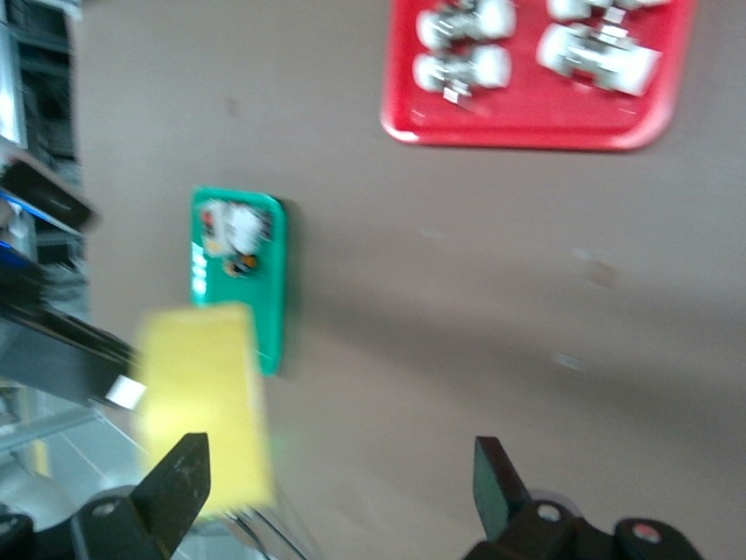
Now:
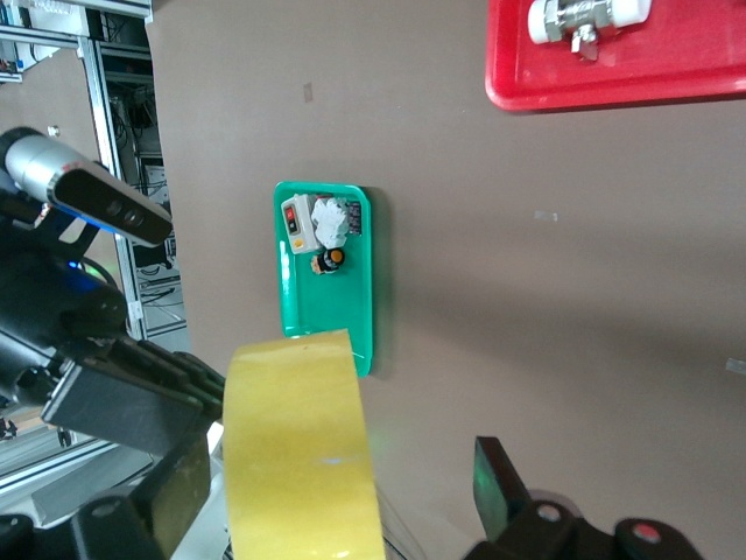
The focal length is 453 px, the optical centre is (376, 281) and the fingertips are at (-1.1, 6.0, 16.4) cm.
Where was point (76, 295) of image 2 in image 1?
[7, 269]
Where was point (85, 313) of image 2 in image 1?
[13, 284]
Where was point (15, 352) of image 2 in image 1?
out of view
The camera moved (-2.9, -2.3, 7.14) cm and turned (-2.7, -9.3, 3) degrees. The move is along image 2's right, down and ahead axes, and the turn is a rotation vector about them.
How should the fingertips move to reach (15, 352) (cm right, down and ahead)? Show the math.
Match in image 1: out of view, so can't triangulate
Depth by eye: about 22.5 cm
Right of the camera: about -18.1 cm
Down from the camera: about 3.6 cm
From the fingertips = (right, down, depth) - fingertips = (-18.1, 3.6, 22.5) - (-1.1, 6.0, 16.4) = (-17.0, -2.4, 6.1) cm
Between the fingers? no
